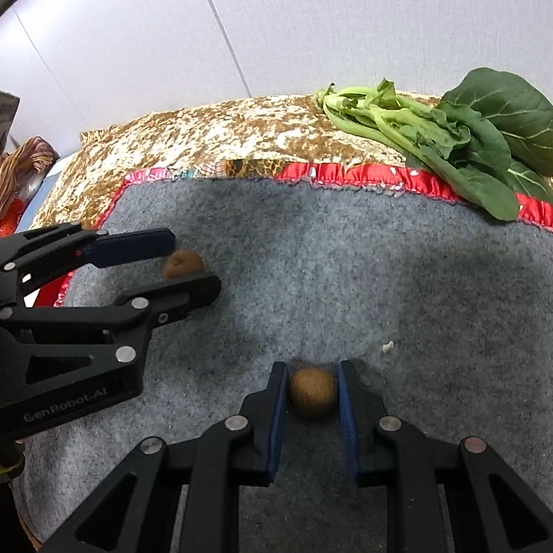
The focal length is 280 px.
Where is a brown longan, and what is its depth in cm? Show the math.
Position in the image: (312, 388)
Edges: (312, 367), (312, 417)
Apparent span = 417 - 367 = 50 px
Physical span ≈ 1.9 cm
Distance from the camera = focal length * physical span / apparent span = 280 * 1.9 / 50 = 10.6 cm
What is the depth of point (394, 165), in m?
0.124
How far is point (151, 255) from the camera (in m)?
0.136
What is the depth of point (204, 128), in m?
0.206
